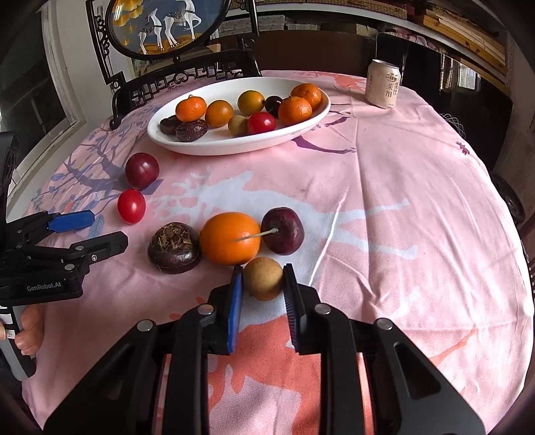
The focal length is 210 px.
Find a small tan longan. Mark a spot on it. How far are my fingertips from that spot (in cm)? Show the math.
Where the fingertips would meet: at (266, 275), depth: about 12.9 cm
Small tan longan: at (263, 278), depth: about 10.7 cm
Forward = object depth - fingertip depth = 10.7 - 12.9 = -2.2 cm
Right of the fingertips: about -0.2 cm
Down from the fingertips: about -0.5 cm
Distance = sqrt(forward^2 + right^2 + down^2) = sqrt((-2.2)^2 + (-0.2)^2 + (-0.5)^2) = 2.3 cm
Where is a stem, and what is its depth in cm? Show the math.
Pixel: (262, 234)
Edges: (236, 241), (277, 229)
Apparent size = sqrt((277 - 236)^2 + (241 - 229)^2) = 43 px
True size: about 2.6 cm
Distance from the camera = focal length * true size / apparent size = 210 * 2.6 / 43 = 12.7 cm
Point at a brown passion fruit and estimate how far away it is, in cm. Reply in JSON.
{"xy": [174, 248], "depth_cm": 12.6}
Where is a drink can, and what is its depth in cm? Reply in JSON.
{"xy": [383, 84], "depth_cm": 26.3}
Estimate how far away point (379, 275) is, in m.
0.120
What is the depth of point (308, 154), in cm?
20.7
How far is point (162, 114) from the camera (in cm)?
26.4
